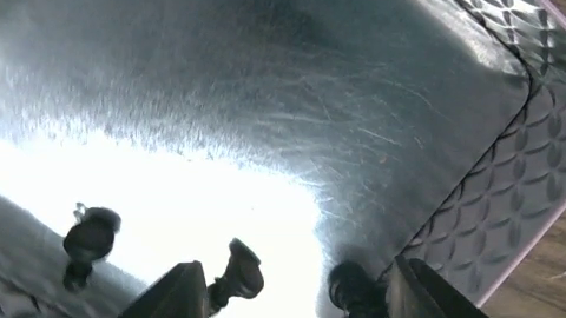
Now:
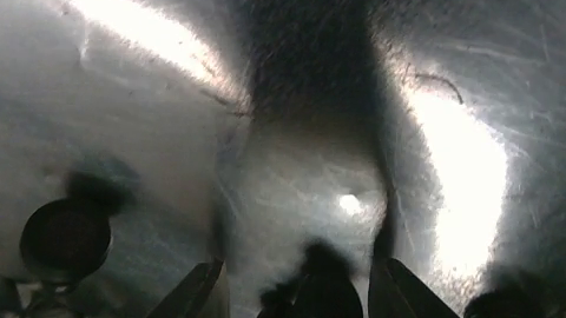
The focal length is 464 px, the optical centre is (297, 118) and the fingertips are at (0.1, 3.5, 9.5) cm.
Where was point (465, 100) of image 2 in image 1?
[298, 143]
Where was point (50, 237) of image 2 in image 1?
[83, 234]
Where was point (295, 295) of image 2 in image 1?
[225, 274]
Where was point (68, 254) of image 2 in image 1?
[93, 243]
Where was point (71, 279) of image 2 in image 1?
[94, 256]
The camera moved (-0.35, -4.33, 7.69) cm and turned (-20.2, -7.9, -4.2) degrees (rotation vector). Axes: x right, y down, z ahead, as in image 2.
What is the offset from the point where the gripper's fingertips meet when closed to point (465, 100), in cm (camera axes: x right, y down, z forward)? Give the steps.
Same point in image 1: (298, 143)
Lens distortion: small
Without the rotation = (298, 143) rotated by (20.2, 7.9, 4.2) degrees = (369, -23)
Parallax in y = -23 - 100 = -123 px
Pixels from centre = -23 - 118 = -141 px
Depth = (focal length * move down - pixels from centre * move ahead) / parallax = (464 * (-4.33) - (-141) * 7.69) / (-123) = (-2009.12 - (-1084.29)) / (-123) = -924.83 / (-123) = 7.5 cm
Right of the camera = (x - centre x) * depth / focal length = (465 - 297) * 7.5 / 464 = 2.7 cm
Down from the camera = (y - centre y) * depth / focal length = (100 - 118) * 7.5 / 464 = -0.3 cm
Offset = (right, down, depth) - fingertips = (2.7, -0.3, 7.5) - (0.1, 3.5, 9.5) = (2.6, -3.8, -2.0) cm
Between the fingers? no
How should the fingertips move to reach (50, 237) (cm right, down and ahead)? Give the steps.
Same point in image 1: (83, 234)
Lens distortion: small
Without the rotation = (83, 234) rotated by (20.2, 7.9, 4.2) degrees = (158, 54)
Parallax in y = 54 - 237 = -183 px
Pixels from centre = 54 - 118 = -64 px
Depth = (focal length * move down - pixels from centre * move ahead) / parallax = (464 * (-4.33) - (-64) * 7.69) / (-183) = (-2009.12 - (-492.16)) / (-183) = -1516.96 / (-183) = 8.3 cm
Right of the camera = (x - centre x) * depth / focal length = (50 - 297) * 8.3 / 464 = -4.4 cm
Down from the camera = (y - centre y) * depth / focal length = (237 - 118) * 8.3 / 464 = 2.1 cm
Offset = (right, down, depth) - fingertips = (-4.4, 2.1, 8.3) - (0.1, 3.5, 9.5) = (-4.5, -1.4, -1.2) cm
Between the fingers? maybe
